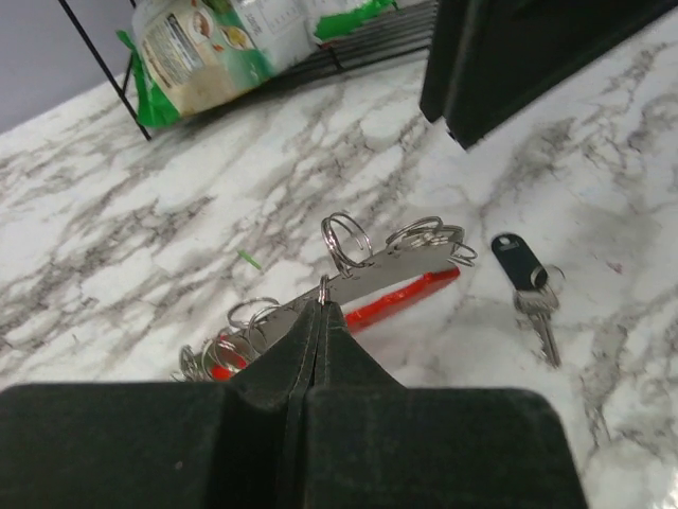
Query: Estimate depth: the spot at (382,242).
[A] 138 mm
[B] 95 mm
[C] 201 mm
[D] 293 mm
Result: D
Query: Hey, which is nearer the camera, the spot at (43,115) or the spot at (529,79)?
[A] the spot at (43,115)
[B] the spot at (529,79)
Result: B
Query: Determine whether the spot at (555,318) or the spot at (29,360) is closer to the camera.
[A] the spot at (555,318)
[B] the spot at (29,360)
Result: A
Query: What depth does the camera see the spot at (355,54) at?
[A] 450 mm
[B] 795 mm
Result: A
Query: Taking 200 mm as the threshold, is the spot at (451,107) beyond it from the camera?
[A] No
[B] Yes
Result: A
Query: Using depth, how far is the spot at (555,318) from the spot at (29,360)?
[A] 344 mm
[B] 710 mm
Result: A
